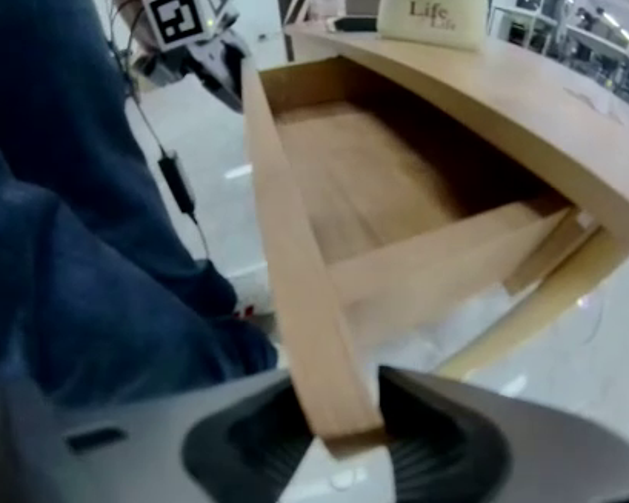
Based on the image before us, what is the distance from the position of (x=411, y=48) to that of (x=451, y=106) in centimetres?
12.8

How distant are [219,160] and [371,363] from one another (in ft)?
3.287

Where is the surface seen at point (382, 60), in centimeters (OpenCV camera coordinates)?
(5.1, -15.9, 15.4)

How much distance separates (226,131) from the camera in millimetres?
1160

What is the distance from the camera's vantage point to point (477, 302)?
465 mm

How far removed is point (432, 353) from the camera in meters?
0.425

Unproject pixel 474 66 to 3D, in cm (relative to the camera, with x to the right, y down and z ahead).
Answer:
(12.3, -15.2, 13.0)

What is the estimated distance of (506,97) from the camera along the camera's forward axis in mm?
93

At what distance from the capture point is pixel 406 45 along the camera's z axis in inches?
7.02

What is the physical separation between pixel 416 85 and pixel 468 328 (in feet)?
1.666

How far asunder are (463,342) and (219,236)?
2.407 feet

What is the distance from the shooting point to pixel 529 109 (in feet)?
0.275

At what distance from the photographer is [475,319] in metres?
0.443

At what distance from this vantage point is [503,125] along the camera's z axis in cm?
8.4

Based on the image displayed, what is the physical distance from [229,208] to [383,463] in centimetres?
81.5

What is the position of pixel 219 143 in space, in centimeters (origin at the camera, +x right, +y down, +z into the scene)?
(-48.9, -53.8, 108.7)

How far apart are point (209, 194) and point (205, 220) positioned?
13.8 centimetres

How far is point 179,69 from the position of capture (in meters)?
0.224
